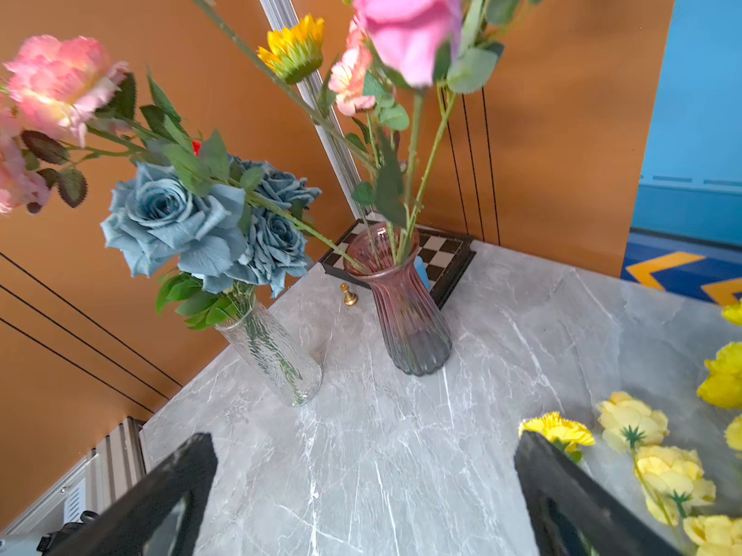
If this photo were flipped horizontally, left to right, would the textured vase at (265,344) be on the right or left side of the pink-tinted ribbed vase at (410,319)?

Right

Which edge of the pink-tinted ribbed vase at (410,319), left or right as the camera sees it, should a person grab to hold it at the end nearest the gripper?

Left

